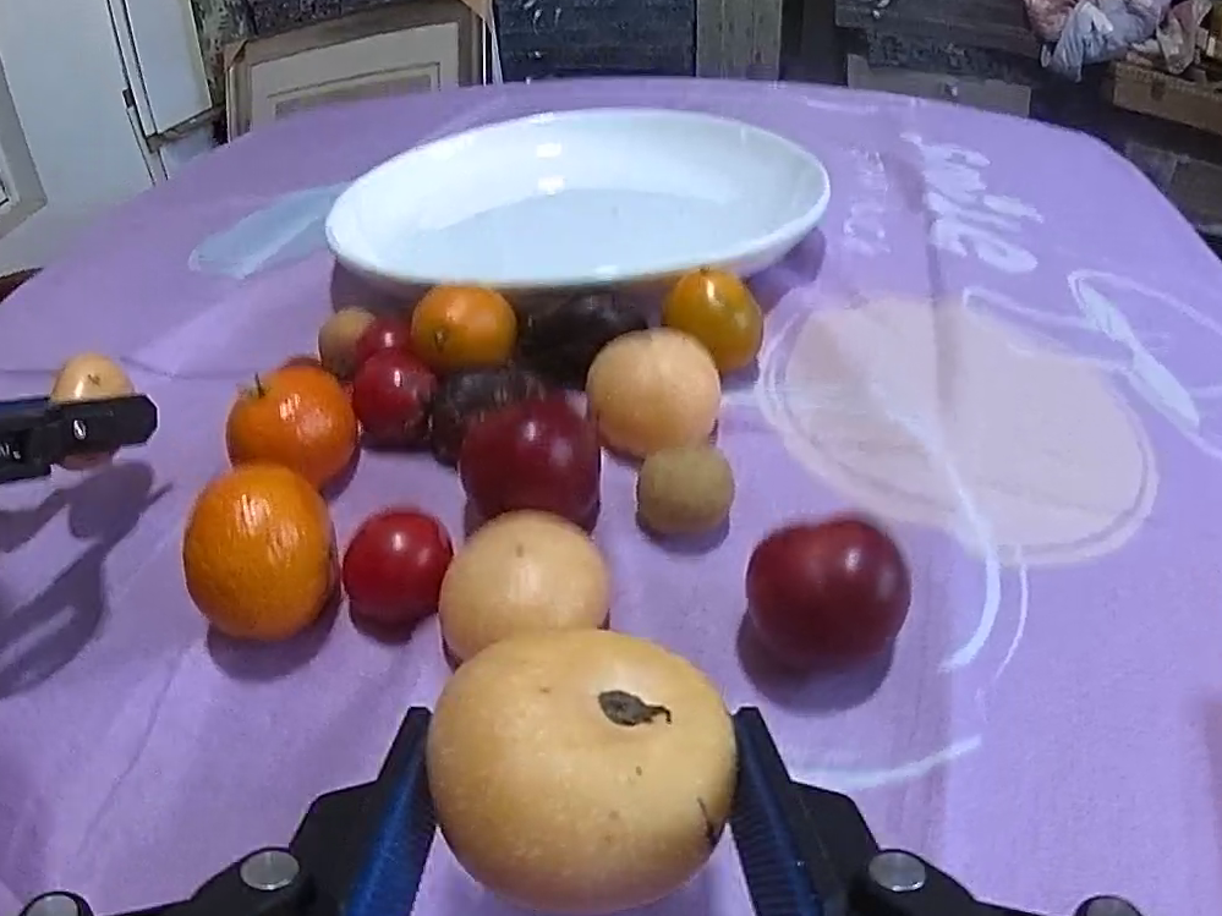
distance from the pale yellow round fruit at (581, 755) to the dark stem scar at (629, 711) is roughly 1cm
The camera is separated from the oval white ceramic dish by 40cm.
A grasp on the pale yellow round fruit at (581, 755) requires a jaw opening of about 4cm.
